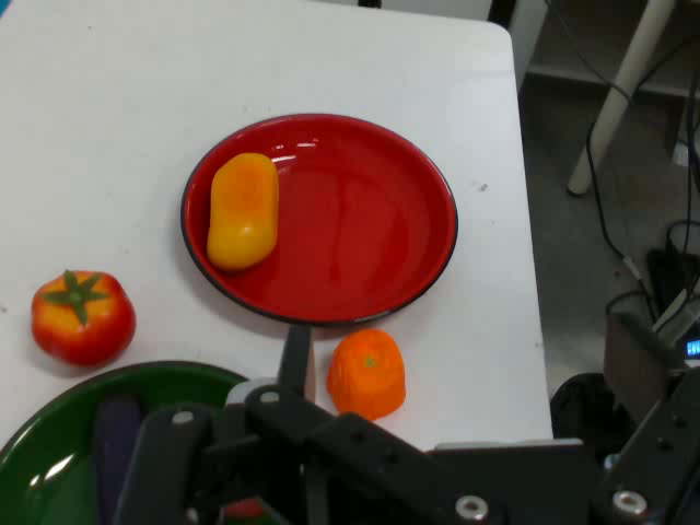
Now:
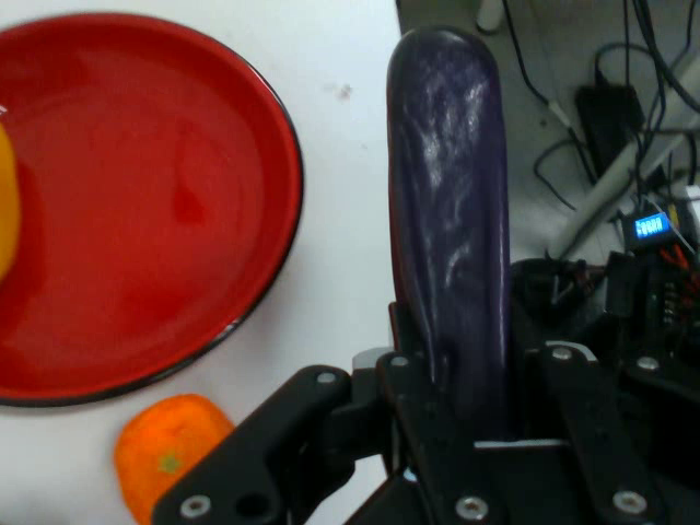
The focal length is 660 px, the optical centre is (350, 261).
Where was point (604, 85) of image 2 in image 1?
[672, 251]
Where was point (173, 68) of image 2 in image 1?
[380, 156]
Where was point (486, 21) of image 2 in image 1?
[575, 185]
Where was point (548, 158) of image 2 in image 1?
[619, 302]
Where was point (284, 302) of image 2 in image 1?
[433, 305]
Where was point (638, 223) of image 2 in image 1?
[689, 344]
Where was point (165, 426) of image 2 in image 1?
[369, 341]
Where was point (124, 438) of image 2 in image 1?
[343, 344]
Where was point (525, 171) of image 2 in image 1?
[599, 310]
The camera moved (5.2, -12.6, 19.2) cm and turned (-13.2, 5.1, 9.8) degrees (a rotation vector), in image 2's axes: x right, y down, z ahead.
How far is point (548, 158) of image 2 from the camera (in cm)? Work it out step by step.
Match in image 1: (619, 302)
Lens distortion: small
With the camera's turn undone = (619, 302) rotated by (13.2, -5.1, -9.8) degrees = (547, 109)
Disparity in y = 109 − 158 = -49 px
Pixels from centre = 109 − 261 = -152 px
Depth = (focal length × move down − pixels from centre × move ahead) ÷ disparity = (660 × (-12.6) − (-152) × 19.2) ÷ (-49) = (-8316 − (-2918.4)) ÷ (-49) = -5397.6 ÷ (-49) = 110.2 cm
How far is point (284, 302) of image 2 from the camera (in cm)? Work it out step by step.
Match in image 1: (433, 305)
Lens distortion: small
With the camera's turn undone = (433, 305) rotated by (13.2, -5.1, -9.8) degrees = (368, 143)
Disparity in y = 143 − 302 = -159 px
Pixels from centre = 143 − 261 = -118 px
Depth = (focal length × move down − pixels from centre × move ahead) ÷ disparity = (660 × (-12.6) − (-118) × 19.2) ÷ (-159) = (-8316 − (-2265.6)) ÷ (-159) = -6050.4 ÷ (-159) = 38.1 cm
